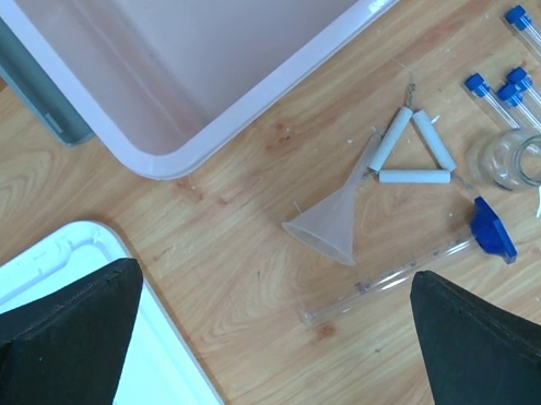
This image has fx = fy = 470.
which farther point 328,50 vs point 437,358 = Point 328,50
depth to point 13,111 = 40.2cm
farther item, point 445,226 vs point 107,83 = Point 445,226
